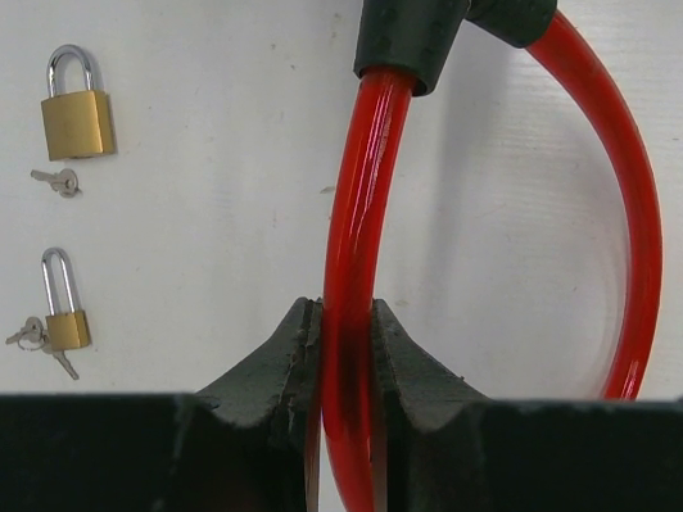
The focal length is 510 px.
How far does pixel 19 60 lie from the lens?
34.5 centimetres

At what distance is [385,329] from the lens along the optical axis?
0.11m

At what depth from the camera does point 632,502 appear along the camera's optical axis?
0.099 feet

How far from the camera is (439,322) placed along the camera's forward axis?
0.27 m

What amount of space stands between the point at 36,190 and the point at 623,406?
40.6 centimetres

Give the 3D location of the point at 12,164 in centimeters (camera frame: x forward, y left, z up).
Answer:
(36.3, 23.9, 6.6)

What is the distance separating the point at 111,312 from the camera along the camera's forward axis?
0.35 m

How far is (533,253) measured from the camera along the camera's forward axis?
24.5 cm

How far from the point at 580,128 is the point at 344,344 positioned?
174mm

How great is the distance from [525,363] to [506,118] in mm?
123

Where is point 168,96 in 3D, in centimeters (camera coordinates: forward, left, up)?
(30.6, 10.5, 9.7)

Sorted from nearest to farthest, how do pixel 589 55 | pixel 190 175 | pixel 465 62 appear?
pixel 589 55, pixel 465 62, pixel 190 175

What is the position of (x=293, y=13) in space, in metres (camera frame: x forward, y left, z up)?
(0.269, 0.026, 0.131)

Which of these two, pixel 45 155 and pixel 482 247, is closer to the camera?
pixel 482 247

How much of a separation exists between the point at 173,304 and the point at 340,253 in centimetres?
24.2

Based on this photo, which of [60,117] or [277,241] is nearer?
[277,241]

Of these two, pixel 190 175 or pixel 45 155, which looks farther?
pixel 45 155

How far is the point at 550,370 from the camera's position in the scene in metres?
0.25

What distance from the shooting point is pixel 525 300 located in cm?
25.0

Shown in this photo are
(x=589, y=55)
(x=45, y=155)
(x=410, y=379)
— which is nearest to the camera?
(x=410, y=379)

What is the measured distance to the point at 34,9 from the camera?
0.33 meters

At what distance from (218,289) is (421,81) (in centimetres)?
23.5

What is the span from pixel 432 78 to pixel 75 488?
101mm
